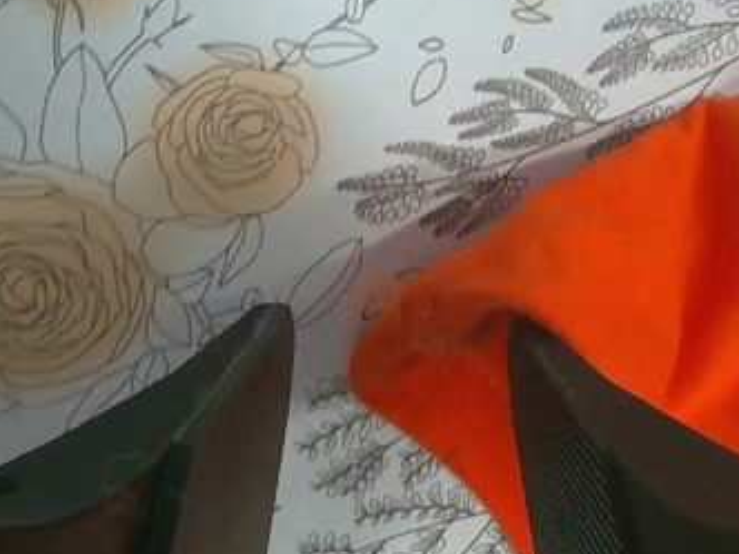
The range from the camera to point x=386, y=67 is 14.5 cm.
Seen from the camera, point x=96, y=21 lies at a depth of 13.0 cm.
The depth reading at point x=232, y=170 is 14.5 cm.
